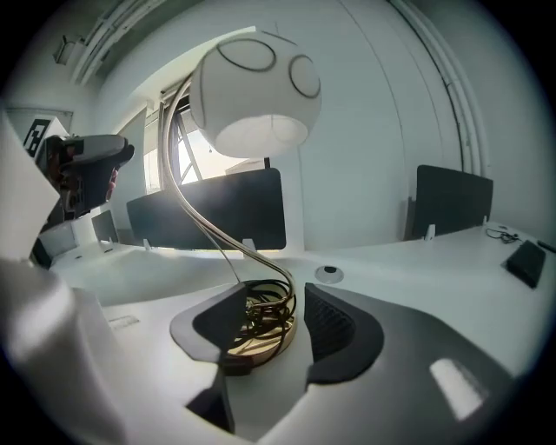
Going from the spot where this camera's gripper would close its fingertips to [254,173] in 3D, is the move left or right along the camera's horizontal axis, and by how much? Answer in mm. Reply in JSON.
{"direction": "left", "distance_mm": 51}

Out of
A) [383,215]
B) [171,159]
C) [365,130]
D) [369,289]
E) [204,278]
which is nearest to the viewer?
[369,289]

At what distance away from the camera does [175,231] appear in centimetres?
42.4

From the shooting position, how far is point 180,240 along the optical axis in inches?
16.99

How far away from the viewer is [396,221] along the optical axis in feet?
1.339

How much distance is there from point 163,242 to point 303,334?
0.598 m

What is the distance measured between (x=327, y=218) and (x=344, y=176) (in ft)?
0.502

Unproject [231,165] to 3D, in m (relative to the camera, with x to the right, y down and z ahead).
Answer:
(-0.266, -0.321, 0.720)

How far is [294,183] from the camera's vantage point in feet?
1.323

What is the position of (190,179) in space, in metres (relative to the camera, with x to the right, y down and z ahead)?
(-0.585, -0.276, 0.782)

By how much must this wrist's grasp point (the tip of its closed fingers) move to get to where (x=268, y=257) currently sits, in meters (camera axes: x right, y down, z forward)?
(-0.019, 0.060, 0.277)

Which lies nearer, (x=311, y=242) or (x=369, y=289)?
(x=369, y=289)

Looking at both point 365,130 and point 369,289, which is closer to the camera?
point 369,289

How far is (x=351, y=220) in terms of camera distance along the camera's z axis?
420 millimetres

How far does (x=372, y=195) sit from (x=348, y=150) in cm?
17.6

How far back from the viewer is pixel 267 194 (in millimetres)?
350

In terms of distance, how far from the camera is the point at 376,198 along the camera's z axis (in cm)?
39.8

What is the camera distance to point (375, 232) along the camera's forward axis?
423 millimetres

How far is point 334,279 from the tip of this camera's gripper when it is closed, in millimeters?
218

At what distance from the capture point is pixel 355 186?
0.395 meters

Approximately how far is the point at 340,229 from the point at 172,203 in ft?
1.973

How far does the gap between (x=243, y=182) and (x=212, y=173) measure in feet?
1.715

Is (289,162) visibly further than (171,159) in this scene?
No

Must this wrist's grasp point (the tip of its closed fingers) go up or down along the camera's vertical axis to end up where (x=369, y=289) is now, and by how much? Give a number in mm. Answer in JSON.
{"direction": "down", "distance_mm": 85}

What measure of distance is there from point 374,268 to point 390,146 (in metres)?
0.432

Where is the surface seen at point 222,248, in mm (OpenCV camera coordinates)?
(-177, 93, 410)

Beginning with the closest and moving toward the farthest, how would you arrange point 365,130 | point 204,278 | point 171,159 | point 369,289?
point 369,289
point 204,278
point 365,130
point 171,159
